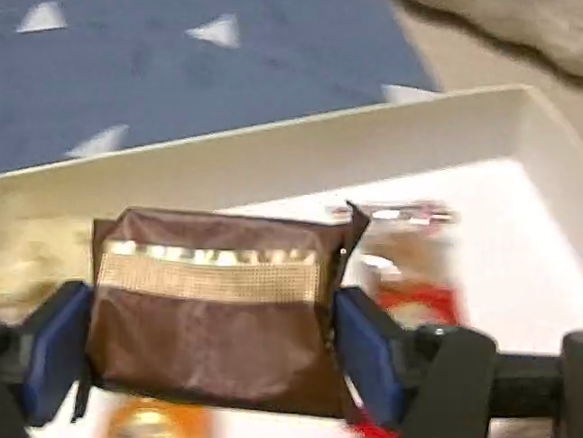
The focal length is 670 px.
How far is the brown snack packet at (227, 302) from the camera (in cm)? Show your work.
Real size ≈ 4.7 cm
Edges: (95, 291), (330, 312)
Apparent size = √((330 - 95)² + (312 - 291)²) = 236 px
Depth = focal length × real size / apparent size = 670 × 4.7 / 236 = 13.3 cm
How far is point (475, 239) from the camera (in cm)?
34.3
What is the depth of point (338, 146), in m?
0.37
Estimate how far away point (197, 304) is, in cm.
13.0
